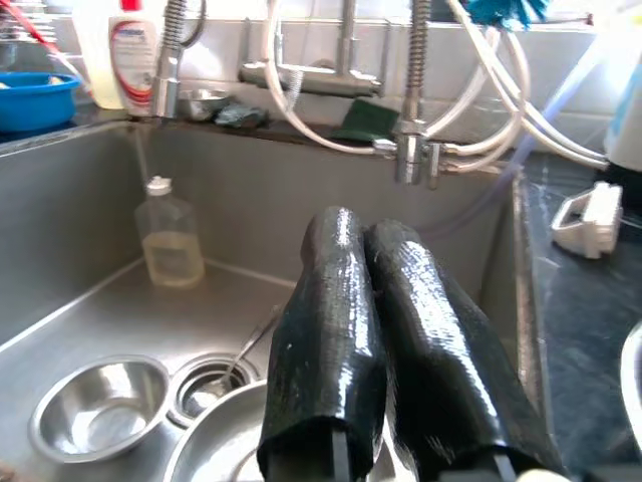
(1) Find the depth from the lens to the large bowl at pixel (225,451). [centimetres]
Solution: 37.8 cm.
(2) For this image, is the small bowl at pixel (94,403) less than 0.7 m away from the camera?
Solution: Yes.
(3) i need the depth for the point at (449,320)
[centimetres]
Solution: 6.1 cm.
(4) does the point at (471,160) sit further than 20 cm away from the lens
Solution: Yes.
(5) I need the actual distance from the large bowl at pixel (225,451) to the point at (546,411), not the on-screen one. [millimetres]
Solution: 325 mm.
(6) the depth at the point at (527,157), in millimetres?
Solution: 415 mm.
